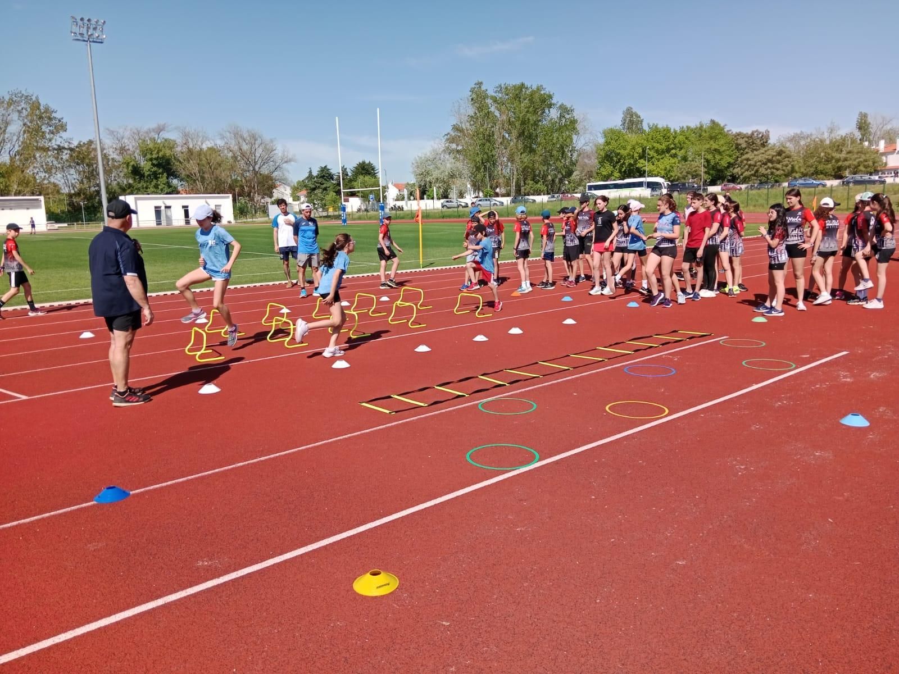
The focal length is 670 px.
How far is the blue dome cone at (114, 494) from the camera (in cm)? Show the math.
Endpoints: (93, 498), (130, 493)
True size ≈ 25.8 cm
Size in the image = √((130 − 93)² + (498 − 493)²) = 37 px
Distance = focal length × true size / size in the image = 670 × 25.8 / 37 = 467.2 cm
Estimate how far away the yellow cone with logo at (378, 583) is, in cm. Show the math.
Endpoints: (352, 583), (399, 583)
True size ≈ 24.5 cm
Size in the image = 399 − 352 = 47 px
Distance = focal length × true size / size in the image = 670 × 24.5 / 47 = 349.3 cm
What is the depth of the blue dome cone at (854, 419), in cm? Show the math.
Endpoints: (840, 422), (869, 422)
True size ≈ 25.5 cm
Size in the image = 869 − 840 = 29 px
Distance = focal length × true size / size in the image = 670 × 25.5 / 29 = 589.1 cm
